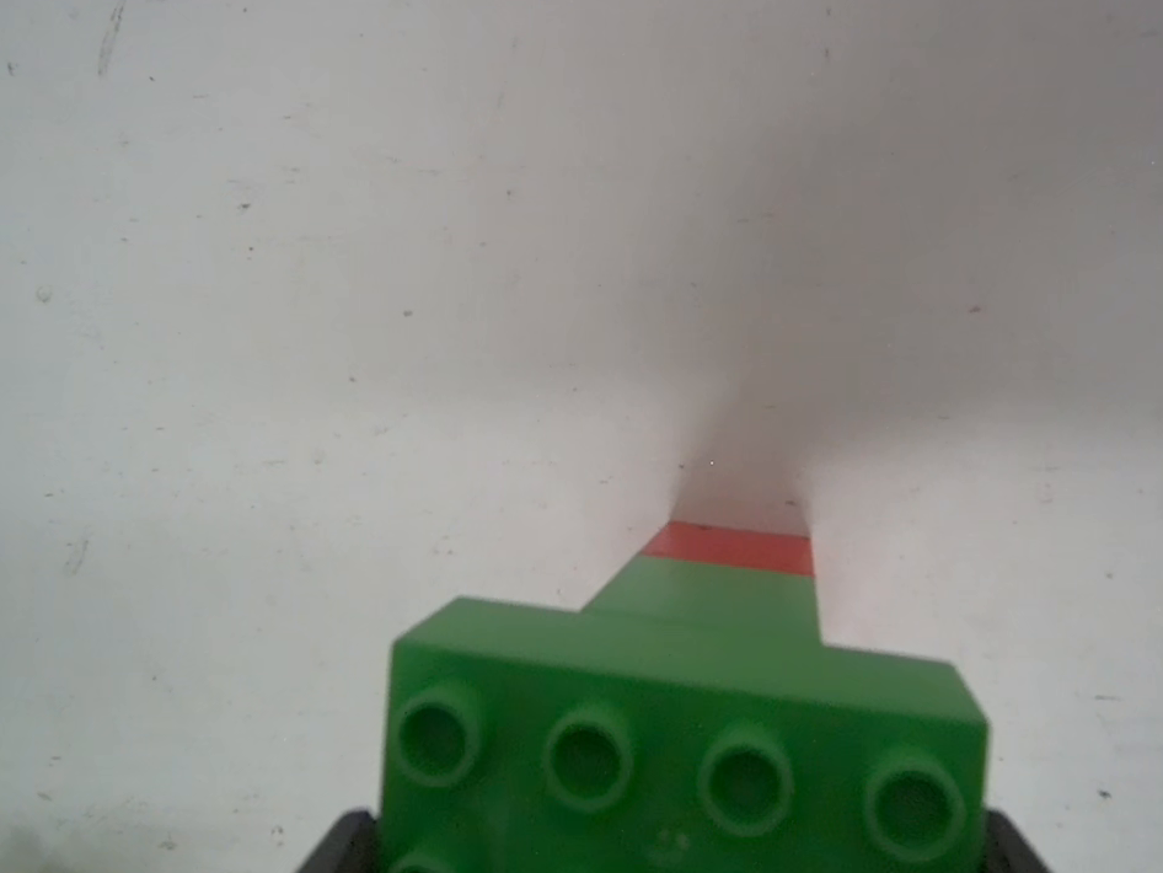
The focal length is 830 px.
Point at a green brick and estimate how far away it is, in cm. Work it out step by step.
Position in the image: (684, 809)
Endpoints: (385, 761), (979, 859)
Span in pixels = sqrt((979 - 385)^2 + (859 - 761)^2) = 602 px
Actual span: about 5.7 cm
Distance = focal length * actual span / span in pixels = 830 * 5.7 / 602 = 7.9 cm
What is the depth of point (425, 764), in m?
0.081
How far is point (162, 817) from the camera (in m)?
0.189
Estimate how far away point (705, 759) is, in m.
0.078
